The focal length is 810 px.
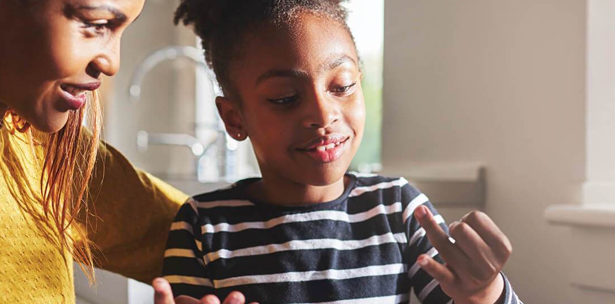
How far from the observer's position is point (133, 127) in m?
2.72

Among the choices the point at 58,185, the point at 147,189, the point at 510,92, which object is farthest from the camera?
the point at 510,92

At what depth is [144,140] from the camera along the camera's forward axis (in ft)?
8.02

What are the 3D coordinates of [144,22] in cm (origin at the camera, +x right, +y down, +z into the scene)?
(-56, -44, 274)

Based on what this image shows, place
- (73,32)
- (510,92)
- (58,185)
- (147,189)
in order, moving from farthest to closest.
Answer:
(510,92)
(147,189)
(58,185)
(73,32)

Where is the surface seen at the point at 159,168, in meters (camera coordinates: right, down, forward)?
(-0.52, 0.06, 2.80)

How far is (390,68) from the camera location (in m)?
1.58

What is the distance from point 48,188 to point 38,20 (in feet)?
0.76

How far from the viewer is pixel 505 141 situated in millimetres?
1315

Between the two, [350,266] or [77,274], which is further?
[77,274]

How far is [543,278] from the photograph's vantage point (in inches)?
49.2

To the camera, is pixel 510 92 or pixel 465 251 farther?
pixel 510 92

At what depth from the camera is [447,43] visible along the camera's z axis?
1.43 metres

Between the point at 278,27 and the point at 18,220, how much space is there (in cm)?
35

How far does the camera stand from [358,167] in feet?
7.19

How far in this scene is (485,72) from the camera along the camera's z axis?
4.42 feet

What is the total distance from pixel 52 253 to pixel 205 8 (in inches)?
14.1

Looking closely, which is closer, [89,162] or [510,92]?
[89,162]

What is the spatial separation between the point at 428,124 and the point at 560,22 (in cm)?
34

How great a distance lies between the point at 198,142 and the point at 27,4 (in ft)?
5.98

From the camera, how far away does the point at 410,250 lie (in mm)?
975

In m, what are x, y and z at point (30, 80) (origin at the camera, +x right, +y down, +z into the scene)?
(-0.23, -0.06, 0.68)

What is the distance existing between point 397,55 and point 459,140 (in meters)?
0.24
